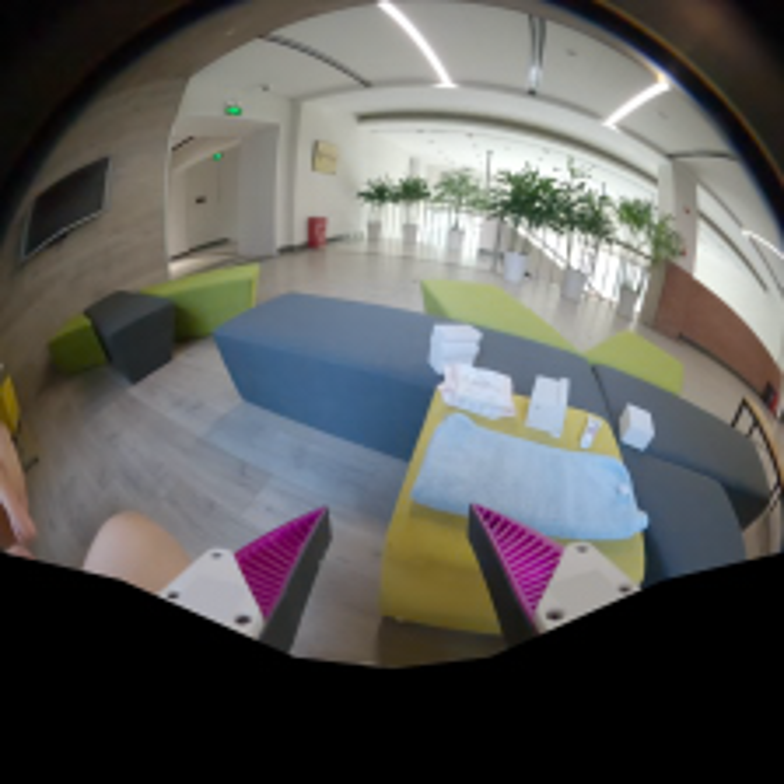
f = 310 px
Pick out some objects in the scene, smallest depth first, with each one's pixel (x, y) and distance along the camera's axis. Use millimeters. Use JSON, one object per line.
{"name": "light blue towel", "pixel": [565, 495], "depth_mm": 375}
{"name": "white box", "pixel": [547, 404], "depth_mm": 501}
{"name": "white box", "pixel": [635, 425], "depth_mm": 551}
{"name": "white tissue pack", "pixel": [449, 344], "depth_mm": 734}
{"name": "green bench", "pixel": [201, 302], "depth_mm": 1584}
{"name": "potted green plant", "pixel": [572, 194], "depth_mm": 2775}
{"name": "potted green plant", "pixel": [596, 229], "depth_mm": 2884}
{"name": "potted green plant", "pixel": [523, 197], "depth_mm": 3053}
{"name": "red bin", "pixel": [316, 225], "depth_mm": 4614}
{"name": "potted green plant", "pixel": [456, 190], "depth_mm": 5006}
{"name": "potted green plant", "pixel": [414, 190], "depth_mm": 5230}
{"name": "potted green plant", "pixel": [376, 194], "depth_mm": 5457}

